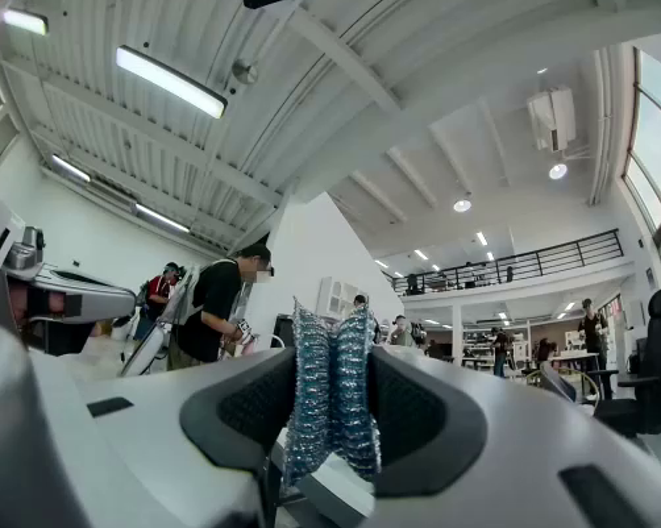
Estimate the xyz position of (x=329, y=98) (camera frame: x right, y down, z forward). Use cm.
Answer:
(-1.4, -135.5, 133.0)

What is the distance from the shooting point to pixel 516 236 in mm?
4592

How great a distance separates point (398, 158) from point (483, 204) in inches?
130.32

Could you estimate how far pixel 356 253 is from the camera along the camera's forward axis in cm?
420.1

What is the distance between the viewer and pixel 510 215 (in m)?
4.765

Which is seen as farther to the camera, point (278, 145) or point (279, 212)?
point (279, 212)

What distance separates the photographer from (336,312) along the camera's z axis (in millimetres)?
3234

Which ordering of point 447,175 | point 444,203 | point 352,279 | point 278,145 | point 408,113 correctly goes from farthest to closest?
point 444,203 → point 447,175 → point 352,279 → point 278,145 → point 408,113

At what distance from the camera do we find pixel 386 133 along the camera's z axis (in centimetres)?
130.9

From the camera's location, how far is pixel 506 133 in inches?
134.51

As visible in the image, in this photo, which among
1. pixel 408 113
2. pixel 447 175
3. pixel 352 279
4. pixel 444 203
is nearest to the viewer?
pixel 408 113

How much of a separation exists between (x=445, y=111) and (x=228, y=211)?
11.389ft

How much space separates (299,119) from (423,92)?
3.558ft

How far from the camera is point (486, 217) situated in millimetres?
5362

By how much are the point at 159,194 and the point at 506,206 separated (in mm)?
8987

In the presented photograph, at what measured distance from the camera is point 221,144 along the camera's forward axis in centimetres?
190.8

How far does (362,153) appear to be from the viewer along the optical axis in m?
1.527

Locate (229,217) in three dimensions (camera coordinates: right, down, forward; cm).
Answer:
(-192.6, -86.3, 351.9)

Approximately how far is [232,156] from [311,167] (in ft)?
3.326

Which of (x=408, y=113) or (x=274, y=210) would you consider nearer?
(x=408, y=113)

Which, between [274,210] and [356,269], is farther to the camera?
[356,269]

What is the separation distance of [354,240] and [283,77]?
3345mm

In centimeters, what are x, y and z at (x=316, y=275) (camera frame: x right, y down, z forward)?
(-23.6, 20.3, 338.1)
